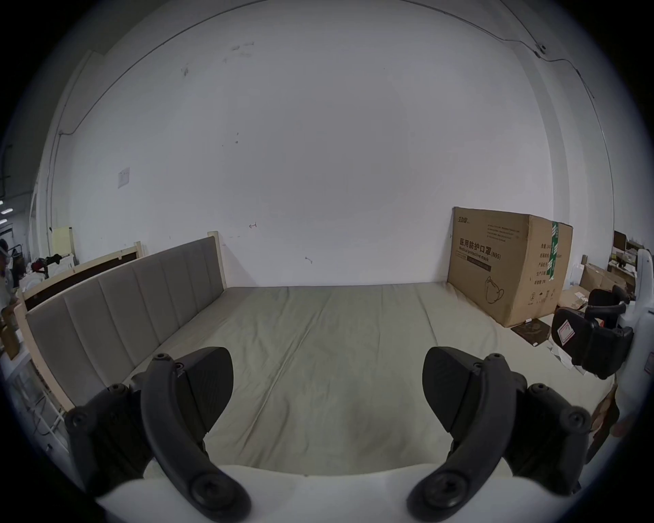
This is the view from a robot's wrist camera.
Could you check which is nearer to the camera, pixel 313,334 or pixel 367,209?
Pixel 313,334

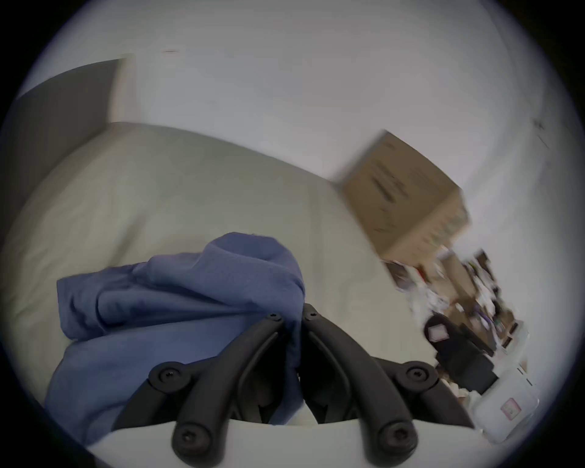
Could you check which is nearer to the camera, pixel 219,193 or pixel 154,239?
Pixel 154,239

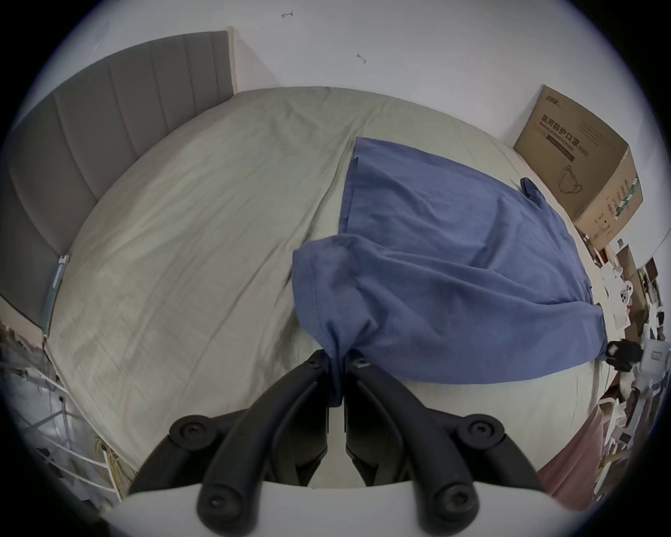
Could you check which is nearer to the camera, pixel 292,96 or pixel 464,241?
Pixel 464,241

